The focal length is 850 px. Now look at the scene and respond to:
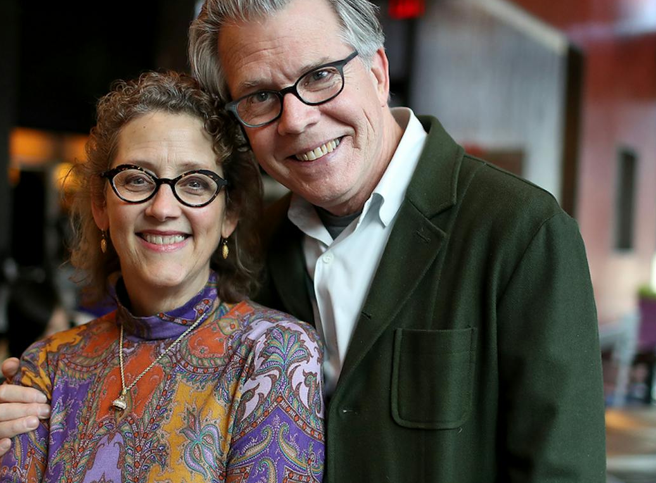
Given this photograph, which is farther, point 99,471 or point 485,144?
point 485,144

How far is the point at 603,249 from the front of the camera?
847cm

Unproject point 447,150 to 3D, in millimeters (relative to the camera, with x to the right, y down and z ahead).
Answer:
(217, -163, 1548)

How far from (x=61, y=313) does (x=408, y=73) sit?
344cm

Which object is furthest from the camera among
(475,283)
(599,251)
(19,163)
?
(599,251)

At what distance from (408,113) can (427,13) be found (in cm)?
505

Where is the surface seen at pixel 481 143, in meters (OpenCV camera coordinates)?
(1.28, -0.82, 7.13)

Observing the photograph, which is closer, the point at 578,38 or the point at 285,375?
the point at 285,375

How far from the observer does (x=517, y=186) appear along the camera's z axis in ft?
4.62

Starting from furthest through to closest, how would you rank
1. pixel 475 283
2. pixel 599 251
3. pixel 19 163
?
pixel 599 251 > pixel 19 163 > pixel 475 283

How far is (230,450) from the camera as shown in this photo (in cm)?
137

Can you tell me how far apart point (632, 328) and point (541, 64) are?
353 centimetres

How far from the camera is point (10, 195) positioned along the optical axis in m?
6.40

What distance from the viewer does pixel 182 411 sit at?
4.68 feet

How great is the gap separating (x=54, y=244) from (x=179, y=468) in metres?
5.62

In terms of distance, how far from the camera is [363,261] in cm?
152

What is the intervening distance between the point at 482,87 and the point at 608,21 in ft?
7.10

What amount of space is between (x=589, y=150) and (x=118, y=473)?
725cm

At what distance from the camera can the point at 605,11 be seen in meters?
8.30

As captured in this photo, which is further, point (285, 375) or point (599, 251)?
point (599, 251)

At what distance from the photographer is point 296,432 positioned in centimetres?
137

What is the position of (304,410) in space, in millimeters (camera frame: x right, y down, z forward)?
(-39, 276, 1388)

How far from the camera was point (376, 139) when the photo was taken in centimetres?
152
